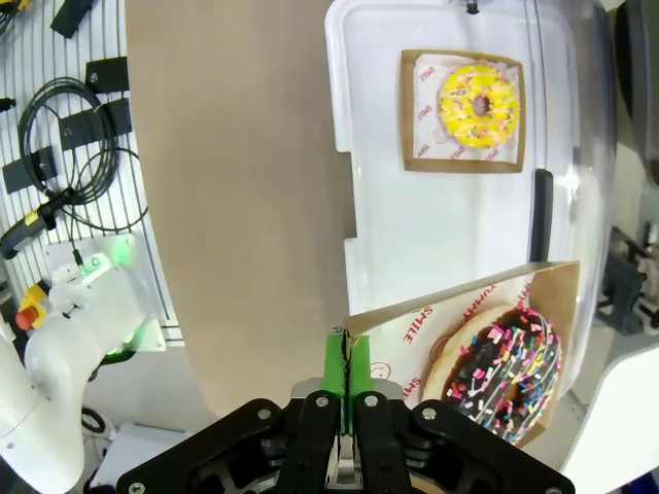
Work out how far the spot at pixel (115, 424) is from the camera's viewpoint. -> It's 1766 mm away.
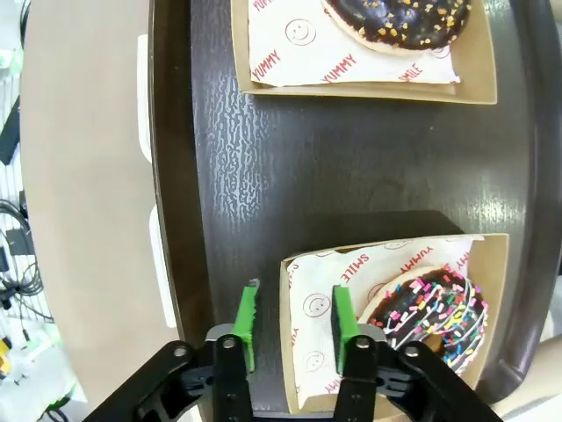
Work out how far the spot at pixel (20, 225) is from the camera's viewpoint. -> It's 540 mm away.
